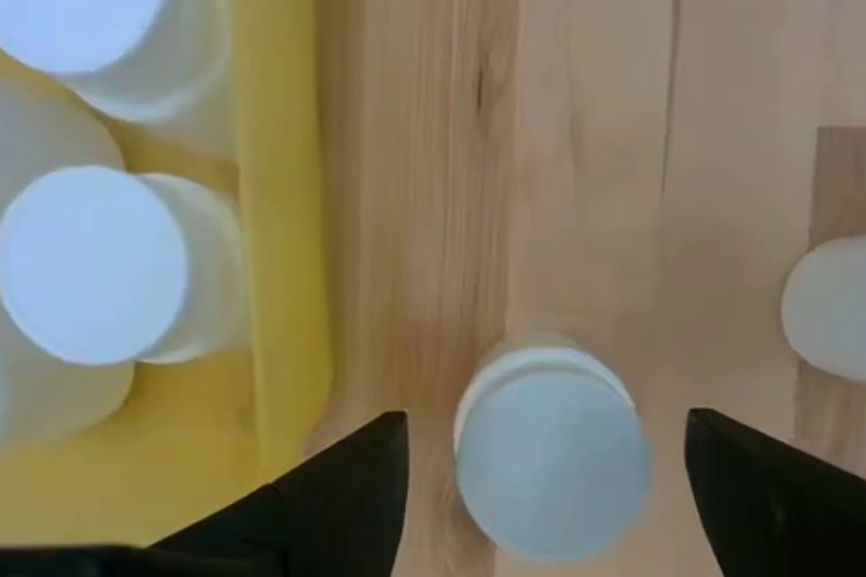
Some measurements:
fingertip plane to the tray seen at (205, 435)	61 millimetres
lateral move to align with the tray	left 100 millimetres
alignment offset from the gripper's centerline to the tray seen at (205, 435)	left 100 millimetres / down 35 millimetres
